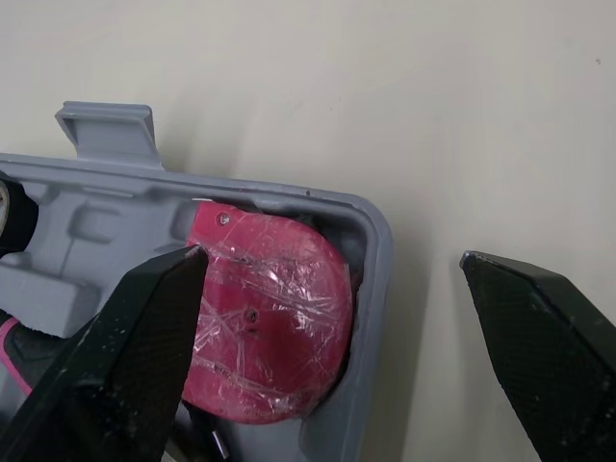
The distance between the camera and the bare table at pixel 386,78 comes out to 12.8 cm.
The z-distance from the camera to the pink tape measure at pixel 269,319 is 10.0 cm.
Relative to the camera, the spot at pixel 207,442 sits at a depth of 10.9 cm.
